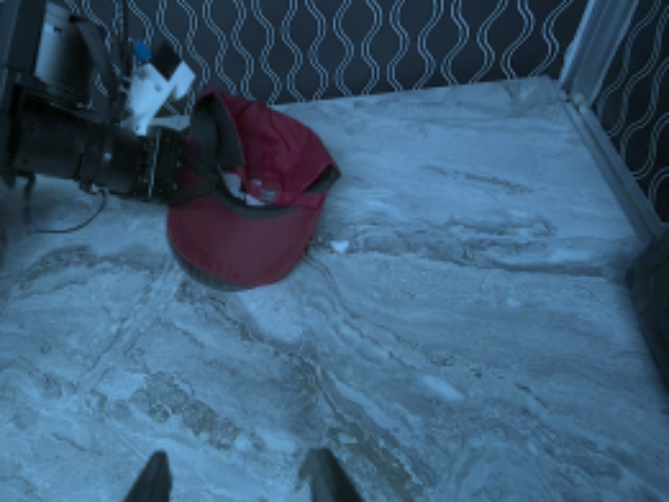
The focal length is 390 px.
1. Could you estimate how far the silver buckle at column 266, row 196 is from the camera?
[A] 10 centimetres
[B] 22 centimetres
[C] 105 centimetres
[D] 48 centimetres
[D] 48 centimetres
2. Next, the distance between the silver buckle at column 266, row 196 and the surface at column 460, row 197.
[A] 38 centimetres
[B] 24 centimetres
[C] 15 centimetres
[B] 24 centimetres
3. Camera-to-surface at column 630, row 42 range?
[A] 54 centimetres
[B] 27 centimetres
[A] 54 centimetres
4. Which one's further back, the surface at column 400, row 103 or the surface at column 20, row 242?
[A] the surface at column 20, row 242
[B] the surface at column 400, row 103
[B] the surface at column 400, row 103
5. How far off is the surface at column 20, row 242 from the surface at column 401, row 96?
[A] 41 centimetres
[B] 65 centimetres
[B] 65 centimetres
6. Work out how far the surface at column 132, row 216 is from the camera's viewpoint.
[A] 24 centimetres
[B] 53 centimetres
[B] 53 centimetres
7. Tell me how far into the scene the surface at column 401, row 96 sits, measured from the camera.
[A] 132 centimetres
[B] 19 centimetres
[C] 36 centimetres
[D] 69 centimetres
[D] 69 centimetres
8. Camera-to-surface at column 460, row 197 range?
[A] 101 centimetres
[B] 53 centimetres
[B] 53 centimetres
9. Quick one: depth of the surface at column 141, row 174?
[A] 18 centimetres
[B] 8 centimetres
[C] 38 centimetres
[C] 38 centimetres
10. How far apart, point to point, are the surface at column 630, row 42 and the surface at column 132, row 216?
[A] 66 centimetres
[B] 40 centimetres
[A] 66 centimetres
